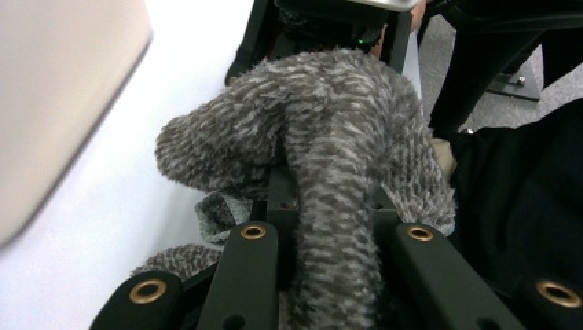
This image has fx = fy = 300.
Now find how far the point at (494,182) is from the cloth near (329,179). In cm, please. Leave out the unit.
31.9
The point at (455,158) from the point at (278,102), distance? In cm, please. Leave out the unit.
36.2
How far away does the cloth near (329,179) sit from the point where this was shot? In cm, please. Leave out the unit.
7.6
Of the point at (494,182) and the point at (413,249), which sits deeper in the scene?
point at (494,182)
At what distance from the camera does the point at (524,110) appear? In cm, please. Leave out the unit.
116.6
